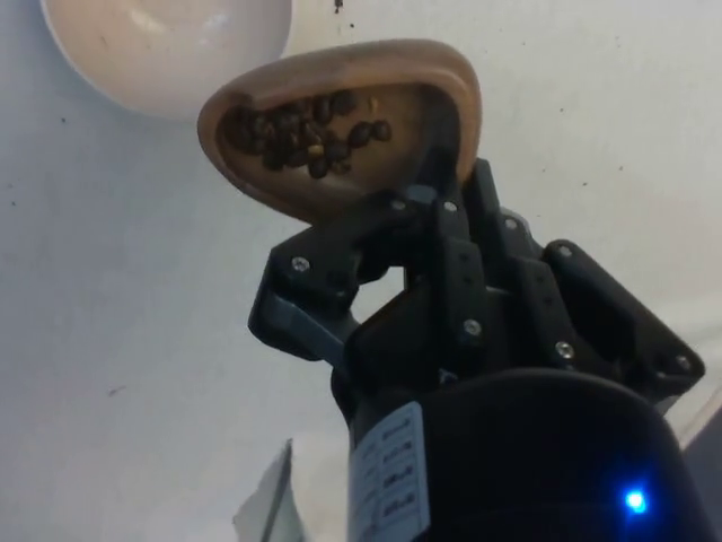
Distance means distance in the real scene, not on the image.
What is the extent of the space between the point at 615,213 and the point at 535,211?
67 millimetres

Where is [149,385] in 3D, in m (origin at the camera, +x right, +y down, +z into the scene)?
(-0.168, 0.080, 0.542)

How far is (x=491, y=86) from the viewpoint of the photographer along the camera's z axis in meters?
0.450

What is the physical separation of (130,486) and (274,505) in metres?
0.133

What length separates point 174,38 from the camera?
0.391 m

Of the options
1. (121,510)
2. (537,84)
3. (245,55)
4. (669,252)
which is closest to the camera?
(245,55)

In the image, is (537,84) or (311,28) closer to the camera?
(311,28)

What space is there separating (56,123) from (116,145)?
1.37 inches

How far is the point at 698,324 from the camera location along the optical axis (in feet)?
2.042

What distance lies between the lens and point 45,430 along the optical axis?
1.798 feet

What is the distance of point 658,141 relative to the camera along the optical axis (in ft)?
1.636

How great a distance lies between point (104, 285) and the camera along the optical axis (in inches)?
18.95

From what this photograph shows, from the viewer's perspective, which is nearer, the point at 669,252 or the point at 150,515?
the point at 669,252

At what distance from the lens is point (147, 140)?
42.7 centimetres

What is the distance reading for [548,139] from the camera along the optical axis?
0.481 meters

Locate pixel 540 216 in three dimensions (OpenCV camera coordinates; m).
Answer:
(0.134, -0.051, 0.518)

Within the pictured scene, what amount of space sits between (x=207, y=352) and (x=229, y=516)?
204mm
